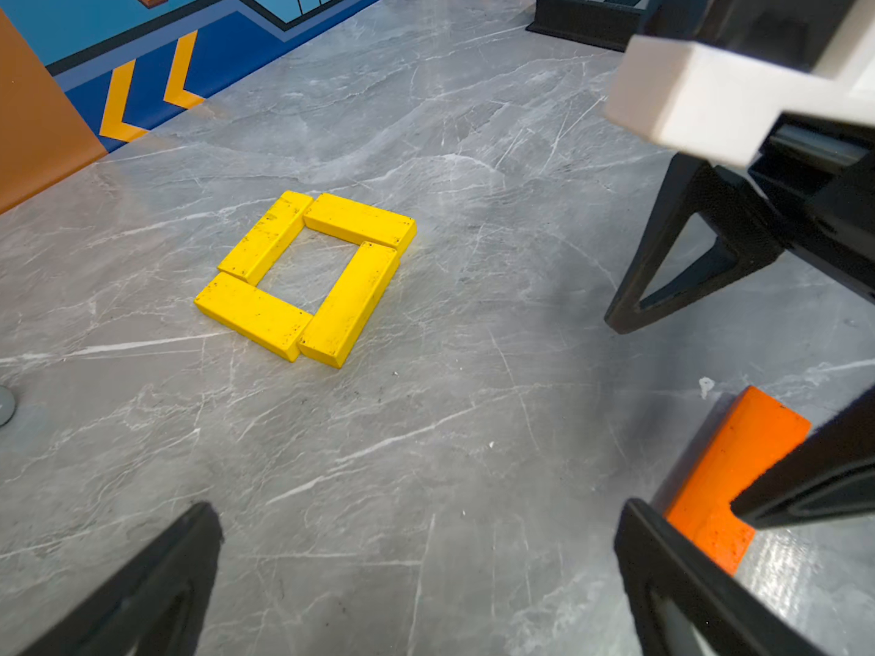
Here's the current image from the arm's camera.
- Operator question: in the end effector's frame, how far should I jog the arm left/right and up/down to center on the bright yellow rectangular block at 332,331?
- Left 2.2 in, down 2.2 in
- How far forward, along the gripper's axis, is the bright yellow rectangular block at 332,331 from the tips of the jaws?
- 6.5 in
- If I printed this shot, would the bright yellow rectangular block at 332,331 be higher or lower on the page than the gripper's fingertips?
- Higher
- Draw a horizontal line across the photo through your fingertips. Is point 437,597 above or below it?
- Below
